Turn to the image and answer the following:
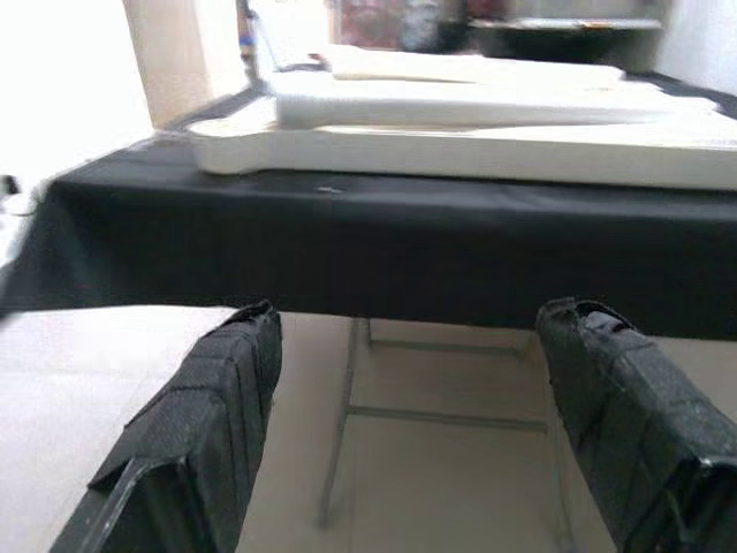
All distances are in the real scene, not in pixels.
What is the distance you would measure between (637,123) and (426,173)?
0.627 ft

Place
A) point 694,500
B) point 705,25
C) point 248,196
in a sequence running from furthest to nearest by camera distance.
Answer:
point 705,25
point 248,196
point 694,500

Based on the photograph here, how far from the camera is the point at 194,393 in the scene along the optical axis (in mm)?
69

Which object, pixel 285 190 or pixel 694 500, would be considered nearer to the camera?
pixel 694 500

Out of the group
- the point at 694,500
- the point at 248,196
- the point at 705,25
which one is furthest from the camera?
the point at 705,25

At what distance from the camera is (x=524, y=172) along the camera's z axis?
0.375m

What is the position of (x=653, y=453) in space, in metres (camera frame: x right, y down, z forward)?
(0.039, 0.025, 0.064)

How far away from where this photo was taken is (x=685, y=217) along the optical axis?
1.049ft

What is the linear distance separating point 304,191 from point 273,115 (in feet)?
0.322

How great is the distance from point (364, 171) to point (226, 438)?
13.44 inches

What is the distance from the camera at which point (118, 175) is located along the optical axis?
39.0cm

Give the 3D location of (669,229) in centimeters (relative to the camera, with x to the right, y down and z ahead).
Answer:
(20.6, -2.8, 31.9)

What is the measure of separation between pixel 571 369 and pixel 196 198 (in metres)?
0.331

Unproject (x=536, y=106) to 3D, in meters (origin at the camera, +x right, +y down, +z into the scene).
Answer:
(0.140, -0.138, 0.391)

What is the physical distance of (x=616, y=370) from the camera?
0.073 m

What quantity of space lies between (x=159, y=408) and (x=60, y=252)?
15.34 inches

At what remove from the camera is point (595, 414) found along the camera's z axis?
78 mm

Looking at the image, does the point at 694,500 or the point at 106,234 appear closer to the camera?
the point at 694,500

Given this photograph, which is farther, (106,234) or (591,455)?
(106,234)

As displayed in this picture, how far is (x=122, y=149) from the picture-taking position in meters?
0.466

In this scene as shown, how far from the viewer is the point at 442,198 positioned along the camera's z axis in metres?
0.347

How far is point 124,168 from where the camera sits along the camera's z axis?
408 millimetres
